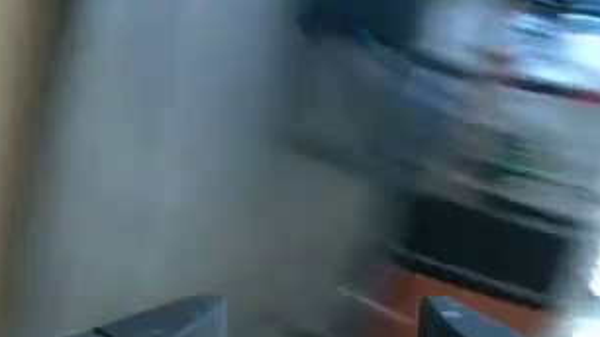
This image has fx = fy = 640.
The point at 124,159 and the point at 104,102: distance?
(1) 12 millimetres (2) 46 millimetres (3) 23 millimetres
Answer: 2
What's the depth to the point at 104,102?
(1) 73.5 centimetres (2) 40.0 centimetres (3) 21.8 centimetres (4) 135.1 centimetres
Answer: 2
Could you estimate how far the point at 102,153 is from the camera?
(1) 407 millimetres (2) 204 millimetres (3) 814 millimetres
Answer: 1
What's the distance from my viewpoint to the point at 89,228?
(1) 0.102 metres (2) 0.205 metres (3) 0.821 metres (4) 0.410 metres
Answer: 4
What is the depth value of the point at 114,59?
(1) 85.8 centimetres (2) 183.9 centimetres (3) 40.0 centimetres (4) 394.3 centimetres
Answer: 3
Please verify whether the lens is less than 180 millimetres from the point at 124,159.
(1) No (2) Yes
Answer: 1
